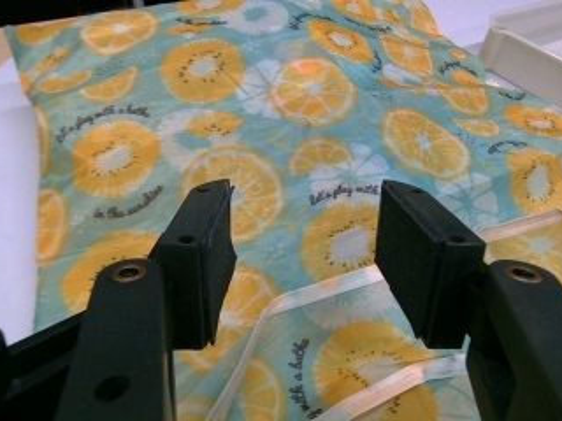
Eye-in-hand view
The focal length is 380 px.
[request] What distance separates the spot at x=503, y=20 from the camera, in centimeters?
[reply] 36.1
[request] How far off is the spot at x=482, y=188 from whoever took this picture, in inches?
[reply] 6.7
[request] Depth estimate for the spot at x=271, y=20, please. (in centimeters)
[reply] 22.3
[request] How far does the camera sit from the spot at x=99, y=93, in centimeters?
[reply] 20.0
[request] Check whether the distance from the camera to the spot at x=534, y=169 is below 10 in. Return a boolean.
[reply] True
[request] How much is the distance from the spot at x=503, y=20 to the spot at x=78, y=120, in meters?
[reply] 0.382
